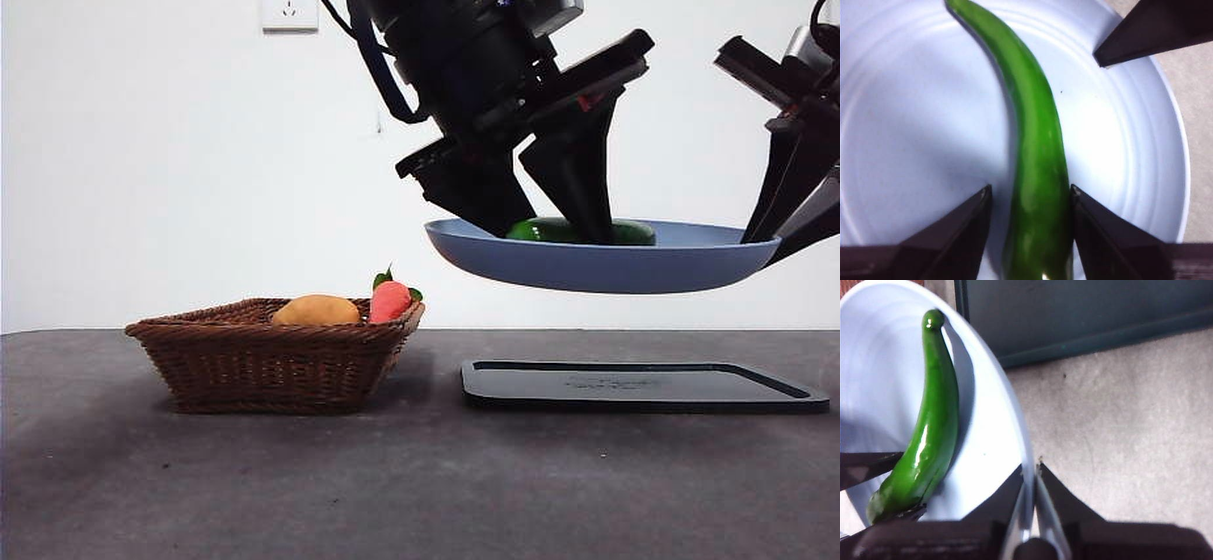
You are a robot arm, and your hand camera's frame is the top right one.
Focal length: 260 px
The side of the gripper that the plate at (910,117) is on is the left.
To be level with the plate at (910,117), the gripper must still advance 25mm.
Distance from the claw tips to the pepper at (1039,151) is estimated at 24mm.
